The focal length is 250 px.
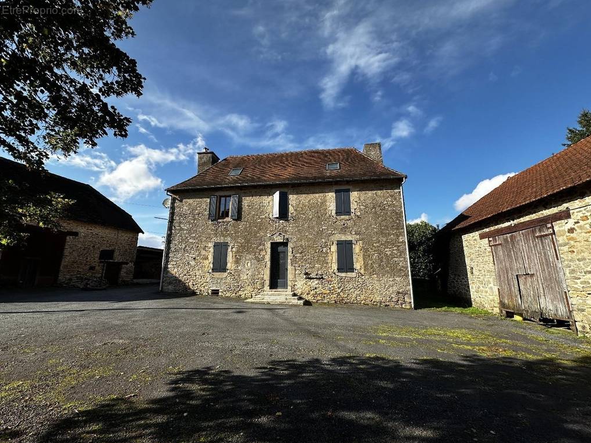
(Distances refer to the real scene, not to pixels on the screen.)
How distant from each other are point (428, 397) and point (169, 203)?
44.8ft

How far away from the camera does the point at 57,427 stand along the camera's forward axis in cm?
222

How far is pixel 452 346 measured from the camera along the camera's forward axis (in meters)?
5.11

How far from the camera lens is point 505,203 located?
365 inches

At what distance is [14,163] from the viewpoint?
1437 centimetres

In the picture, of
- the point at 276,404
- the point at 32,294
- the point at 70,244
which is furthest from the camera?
the point at 70,244

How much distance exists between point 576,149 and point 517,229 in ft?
12.3

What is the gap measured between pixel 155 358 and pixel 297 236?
826 cm

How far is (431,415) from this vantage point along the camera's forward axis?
8.60 ft

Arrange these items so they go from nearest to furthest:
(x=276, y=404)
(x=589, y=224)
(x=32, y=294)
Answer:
(x=276, y=404), (x=589, y=224), (x=32, y=294)

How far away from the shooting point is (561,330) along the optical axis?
21.8 feet

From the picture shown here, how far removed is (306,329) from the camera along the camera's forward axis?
20.1 ft

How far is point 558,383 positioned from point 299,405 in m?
3.72

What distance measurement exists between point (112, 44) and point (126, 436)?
17.0ft

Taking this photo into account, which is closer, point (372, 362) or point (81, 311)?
point (372, 362)

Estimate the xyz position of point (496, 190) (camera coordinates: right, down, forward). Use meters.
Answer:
(9.60, -1.47, 12.16)

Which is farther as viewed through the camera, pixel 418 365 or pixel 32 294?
pixel 32 294

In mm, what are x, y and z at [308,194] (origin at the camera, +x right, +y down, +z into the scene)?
(594, -1310, 12085)

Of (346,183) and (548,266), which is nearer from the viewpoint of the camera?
(548,266)

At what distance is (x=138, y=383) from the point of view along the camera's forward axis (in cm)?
307

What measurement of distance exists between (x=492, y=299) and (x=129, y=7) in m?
12.8

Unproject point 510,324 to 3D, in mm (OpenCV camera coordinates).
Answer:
(6351, 3051, 7503)

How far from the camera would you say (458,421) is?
2.56m
